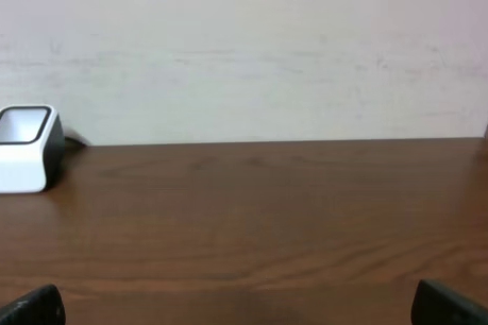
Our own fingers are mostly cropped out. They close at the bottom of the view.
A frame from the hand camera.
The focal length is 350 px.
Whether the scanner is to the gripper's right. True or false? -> False
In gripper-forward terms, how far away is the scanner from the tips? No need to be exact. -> 34 cm
